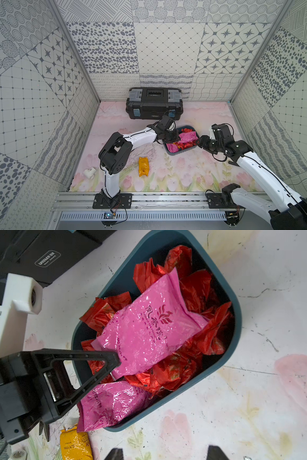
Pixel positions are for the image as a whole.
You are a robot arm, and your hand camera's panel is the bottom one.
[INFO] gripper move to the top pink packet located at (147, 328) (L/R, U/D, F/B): Left 0.02 m, up 0.03 m, forward 0.10 m
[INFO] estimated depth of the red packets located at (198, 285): 0.20 m
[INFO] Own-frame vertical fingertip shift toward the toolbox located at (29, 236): Up
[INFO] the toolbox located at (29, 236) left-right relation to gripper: Left
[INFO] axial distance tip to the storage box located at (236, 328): 0.09 m
